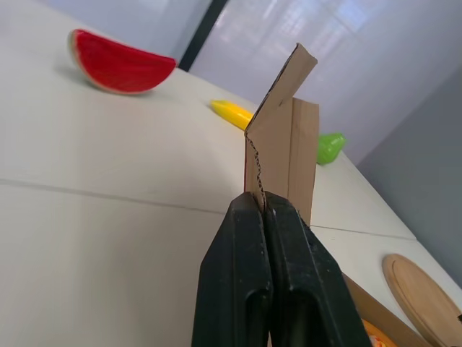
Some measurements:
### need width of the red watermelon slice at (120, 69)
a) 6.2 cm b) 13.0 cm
a)

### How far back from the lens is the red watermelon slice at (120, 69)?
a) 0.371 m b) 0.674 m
a)

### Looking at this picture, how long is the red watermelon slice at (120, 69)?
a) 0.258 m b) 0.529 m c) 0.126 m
c)

